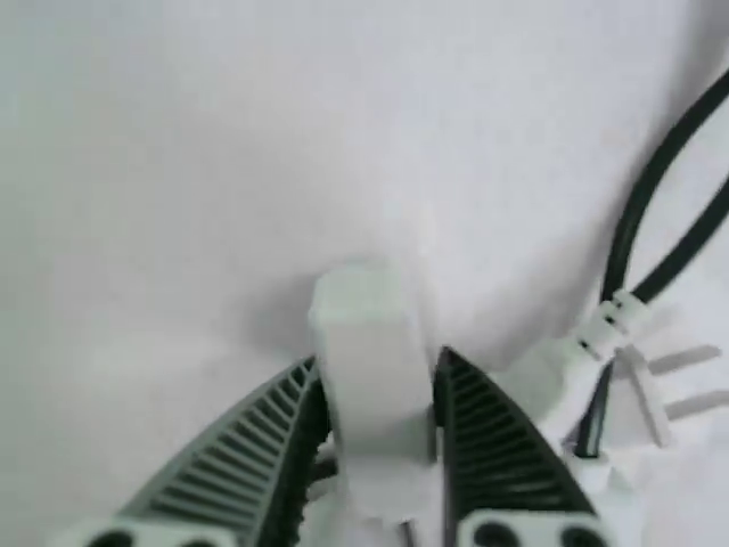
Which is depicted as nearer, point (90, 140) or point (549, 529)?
point (549, 529)

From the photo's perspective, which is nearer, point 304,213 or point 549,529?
point 549,529

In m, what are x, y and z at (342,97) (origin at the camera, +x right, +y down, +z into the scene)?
(-0.002, -0.034, 0.102)

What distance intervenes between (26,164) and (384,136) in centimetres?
7.2

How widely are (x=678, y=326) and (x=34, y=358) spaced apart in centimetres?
14.5

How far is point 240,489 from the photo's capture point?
8.7 centimetres

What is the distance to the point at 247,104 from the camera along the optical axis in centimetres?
10.1

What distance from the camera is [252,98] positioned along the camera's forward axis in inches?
3.98

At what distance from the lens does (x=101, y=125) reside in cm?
10.1

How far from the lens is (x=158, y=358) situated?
0.389ft

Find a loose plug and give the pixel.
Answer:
(655, 389)

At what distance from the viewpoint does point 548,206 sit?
4.38 inches

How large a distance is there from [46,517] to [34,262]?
0.230ft

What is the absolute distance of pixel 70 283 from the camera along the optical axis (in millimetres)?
112

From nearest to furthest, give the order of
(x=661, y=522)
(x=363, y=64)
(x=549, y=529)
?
(x=549, y=529) → (x=363, y=64) → (x=661, y=522)

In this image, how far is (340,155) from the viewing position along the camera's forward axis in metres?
0.11

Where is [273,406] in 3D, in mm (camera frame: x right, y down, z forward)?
(-16, 27, 103)

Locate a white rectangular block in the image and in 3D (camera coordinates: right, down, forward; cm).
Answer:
[370, 365], at (0.4, 2.0, 10.8)
